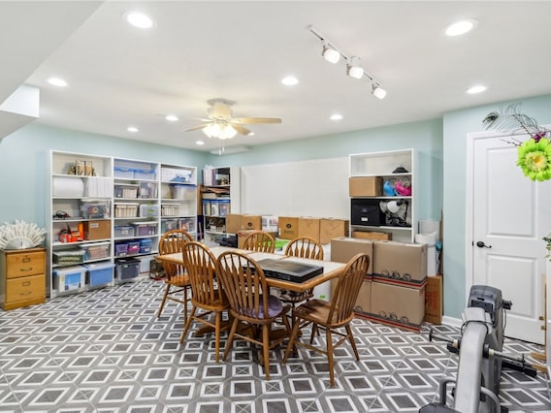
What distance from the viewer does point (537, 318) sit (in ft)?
9.92

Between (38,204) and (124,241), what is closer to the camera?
(38,204)

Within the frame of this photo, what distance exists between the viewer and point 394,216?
3.97 meters

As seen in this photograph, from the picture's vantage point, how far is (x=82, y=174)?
14.5 feet

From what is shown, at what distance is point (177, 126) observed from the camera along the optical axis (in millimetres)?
4244

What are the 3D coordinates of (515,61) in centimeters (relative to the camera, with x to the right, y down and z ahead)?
(179, -109, 228)

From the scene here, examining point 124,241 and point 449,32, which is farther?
point 124,241

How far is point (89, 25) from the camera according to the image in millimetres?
1766

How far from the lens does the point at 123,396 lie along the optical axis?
2.05 m

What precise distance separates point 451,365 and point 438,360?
0.36ft

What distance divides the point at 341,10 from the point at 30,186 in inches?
182

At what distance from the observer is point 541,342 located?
118 inches

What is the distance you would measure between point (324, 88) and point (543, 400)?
2.93m

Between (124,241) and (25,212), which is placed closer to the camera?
(25,212)

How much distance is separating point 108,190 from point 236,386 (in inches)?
145

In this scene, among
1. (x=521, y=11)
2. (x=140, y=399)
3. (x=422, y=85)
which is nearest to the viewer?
(x=521, y=11)

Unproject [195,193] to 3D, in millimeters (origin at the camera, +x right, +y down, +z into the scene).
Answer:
(-1626, -266, 5997)

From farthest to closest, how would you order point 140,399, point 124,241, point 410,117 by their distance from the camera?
point 124,241 → point 410,117 → point 140,399

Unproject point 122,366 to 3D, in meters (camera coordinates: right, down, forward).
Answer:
(-1.25, 1.31, 2.41)

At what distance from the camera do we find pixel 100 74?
245 centimetres

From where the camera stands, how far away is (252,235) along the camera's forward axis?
3.68 metres

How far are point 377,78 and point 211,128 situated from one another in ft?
5.39

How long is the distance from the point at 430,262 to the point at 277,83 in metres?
2.64
